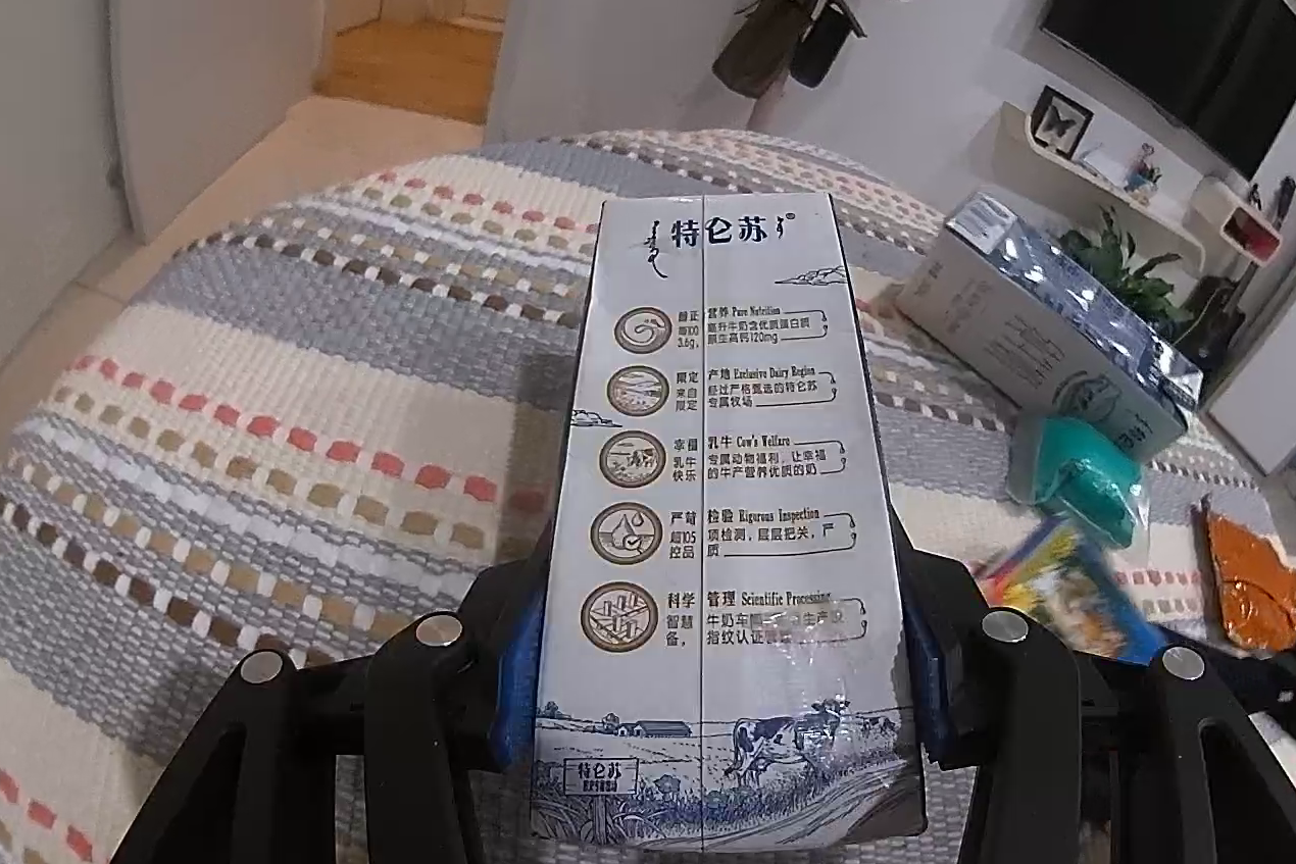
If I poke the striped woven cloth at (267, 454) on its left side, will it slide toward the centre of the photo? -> Yes
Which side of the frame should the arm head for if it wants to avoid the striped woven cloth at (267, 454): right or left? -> Right
